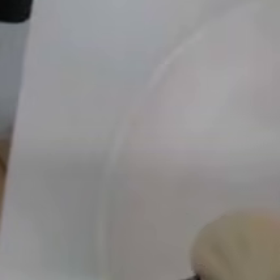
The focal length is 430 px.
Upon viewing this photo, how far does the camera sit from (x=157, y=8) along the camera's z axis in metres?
0.329

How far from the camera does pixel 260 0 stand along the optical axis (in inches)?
12.46

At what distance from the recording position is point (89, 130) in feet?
1.058

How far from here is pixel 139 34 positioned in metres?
0.328

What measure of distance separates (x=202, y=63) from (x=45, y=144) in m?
0.125

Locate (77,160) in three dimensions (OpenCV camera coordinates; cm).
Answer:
(-4.2, 1.5, 32.0)

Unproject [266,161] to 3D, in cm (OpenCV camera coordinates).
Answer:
(8.8, 1.5, 29.2)

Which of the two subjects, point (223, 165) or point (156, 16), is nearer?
point (223, 165)

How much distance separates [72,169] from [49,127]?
0.113 ft

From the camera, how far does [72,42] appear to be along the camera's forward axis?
1.100 feet

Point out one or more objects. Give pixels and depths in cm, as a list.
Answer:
- bun (250, 255): 20.8 cm

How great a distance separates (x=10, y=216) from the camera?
323 millimetres

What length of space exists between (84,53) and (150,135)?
81 millimetres

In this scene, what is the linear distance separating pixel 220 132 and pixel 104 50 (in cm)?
10.4

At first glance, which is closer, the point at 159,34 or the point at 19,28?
the point at 159,34

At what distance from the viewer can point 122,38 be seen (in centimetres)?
33.0

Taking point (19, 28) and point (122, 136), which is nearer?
point (122, 136)

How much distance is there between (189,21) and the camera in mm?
323
